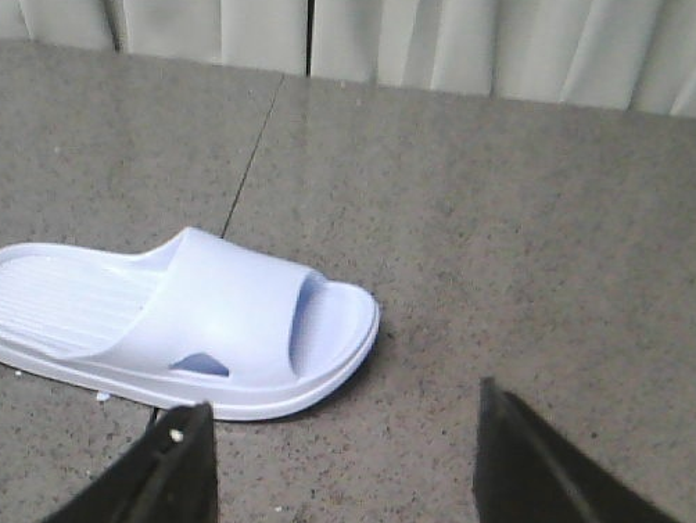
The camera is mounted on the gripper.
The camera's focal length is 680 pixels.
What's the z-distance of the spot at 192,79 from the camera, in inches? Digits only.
26.5
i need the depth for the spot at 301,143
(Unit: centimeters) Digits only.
59.7
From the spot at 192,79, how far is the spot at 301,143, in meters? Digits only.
0.157
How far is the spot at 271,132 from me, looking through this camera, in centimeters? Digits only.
60.7
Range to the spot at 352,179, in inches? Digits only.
22.0
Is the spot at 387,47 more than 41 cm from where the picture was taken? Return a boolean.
true
